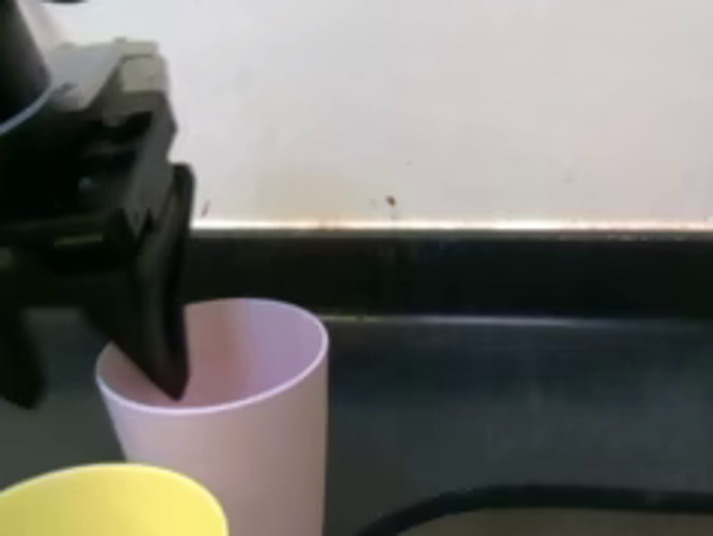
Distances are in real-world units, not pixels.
The distance from the spot at pixel column 648, row 389 to the spot at pixel column 209, row 242 is twenty-three centimetres.
For the spot at pixel column 257, row 112 versus the spot at pixel column 648, row 389, the deeper object is the spot at pixel column 257, row 112.
Between the spot at pixel column 521, row 483 and the spot at pixel column 209, row 242, the one that comes first in depth is the spot at pixel column 521, row 483.
The z-distance from the camera to the spot at pixel column 362, row 49 is forty-seven centimetres.
Looking through the camera, the spot at pixel column 660, row 263 is about forty-seven centimetres away.
